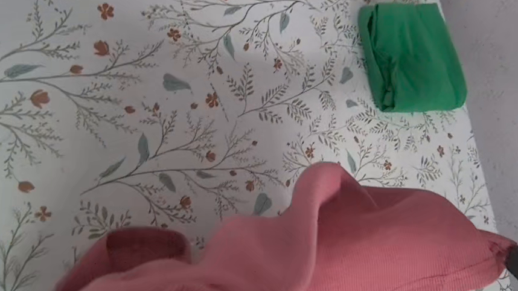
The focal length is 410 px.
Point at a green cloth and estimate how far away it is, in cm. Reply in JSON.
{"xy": [412, 61], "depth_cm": 60.8}
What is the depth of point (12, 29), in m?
0.37
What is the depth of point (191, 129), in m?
0.43
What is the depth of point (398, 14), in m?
0.61
